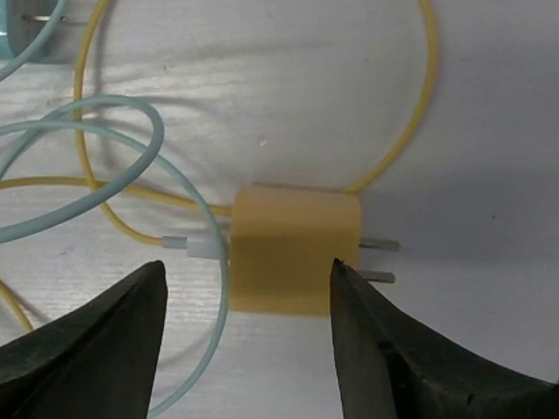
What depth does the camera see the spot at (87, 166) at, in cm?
Roughly 19.4 cm.
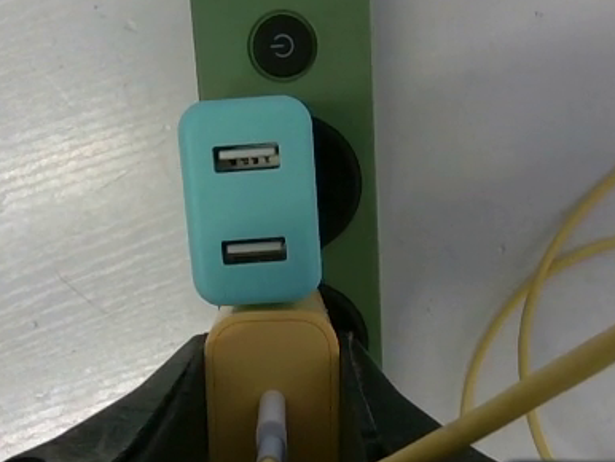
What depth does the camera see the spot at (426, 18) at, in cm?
Roughly 18.8 cm.
